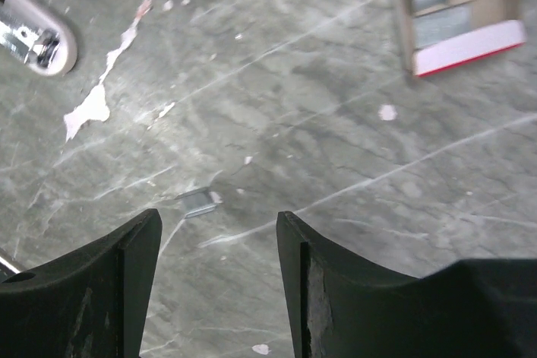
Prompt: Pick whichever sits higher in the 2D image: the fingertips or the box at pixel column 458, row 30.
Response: The box at pixel column 458, row 30.

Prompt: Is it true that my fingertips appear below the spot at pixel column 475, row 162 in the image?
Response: Yes.

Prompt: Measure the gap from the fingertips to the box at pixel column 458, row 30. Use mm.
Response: 125 millimetres.

